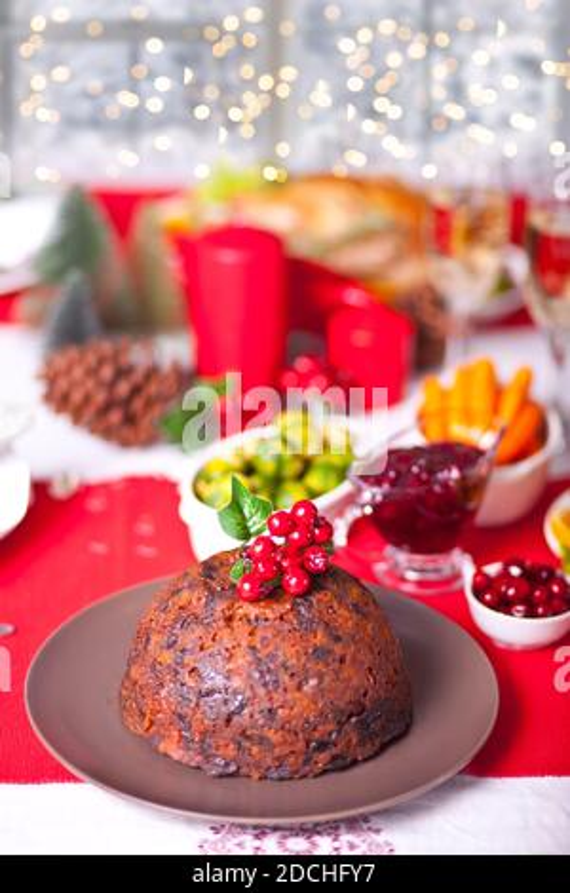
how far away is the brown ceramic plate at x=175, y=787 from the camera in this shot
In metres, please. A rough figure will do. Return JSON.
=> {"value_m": 1.12}
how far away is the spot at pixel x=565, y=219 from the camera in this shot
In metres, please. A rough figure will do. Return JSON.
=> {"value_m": 1.60}
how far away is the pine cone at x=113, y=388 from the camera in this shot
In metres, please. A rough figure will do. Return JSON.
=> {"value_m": 1.59}
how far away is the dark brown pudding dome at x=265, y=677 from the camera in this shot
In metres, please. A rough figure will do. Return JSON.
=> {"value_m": 1.14}
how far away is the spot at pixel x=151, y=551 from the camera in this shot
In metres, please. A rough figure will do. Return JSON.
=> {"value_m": 1.43}
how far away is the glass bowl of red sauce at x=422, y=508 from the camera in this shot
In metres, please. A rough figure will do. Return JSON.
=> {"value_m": 1.35}
